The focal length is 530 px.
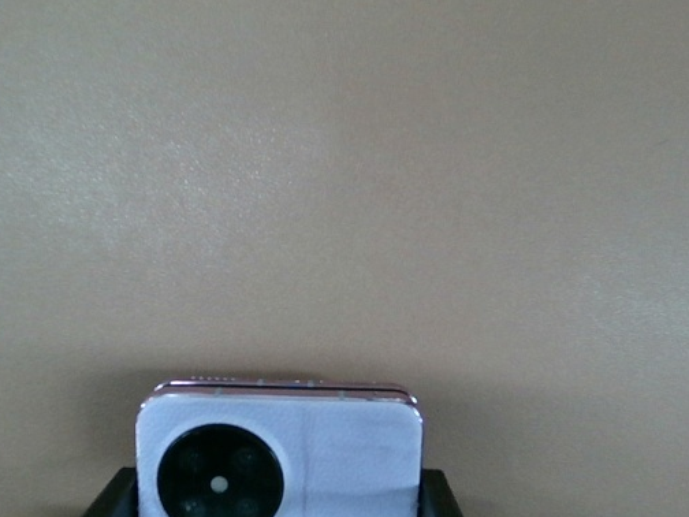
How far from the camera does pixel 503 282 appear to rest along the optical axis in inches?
6.81

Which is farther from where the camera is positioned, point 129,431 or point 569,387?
point 569,387

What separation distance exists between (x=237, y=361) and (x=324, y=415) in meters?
0.039

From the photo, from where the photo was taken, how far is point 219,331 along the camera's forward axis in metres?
0.156

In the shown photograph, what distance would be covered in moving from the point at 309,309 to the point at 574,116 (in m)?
0.108

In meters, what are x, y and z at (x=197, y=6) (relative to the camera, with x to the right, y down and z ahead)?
(-0.044, -0.076, 0.161)

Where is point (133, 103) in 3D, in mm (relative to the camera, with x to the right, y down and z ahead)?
(-63, -46, 155)

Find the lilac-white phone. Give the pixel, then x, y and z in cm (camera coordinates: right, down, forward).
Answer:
(336, 458), at (-0.2, 5.0, 13.0)

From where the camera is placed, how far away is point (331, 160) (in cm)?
16.5

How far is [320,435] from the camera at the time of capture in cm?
12.9

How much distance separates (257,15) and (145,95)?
4.2 cm

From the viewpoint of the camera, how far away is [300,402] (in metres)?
0.129

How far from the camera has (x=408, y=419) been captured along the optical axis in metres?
0.132

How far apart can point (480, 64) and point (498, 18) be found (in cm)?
1.7

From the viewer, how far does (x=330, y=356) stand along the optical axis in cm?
16.1

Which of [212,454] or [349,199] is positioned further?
[349,199]

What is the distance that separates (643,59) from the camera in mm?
186

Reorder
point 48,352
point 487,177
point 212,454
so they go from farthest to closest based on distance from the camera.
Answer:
point 487,177
point 48,352
point 212,454
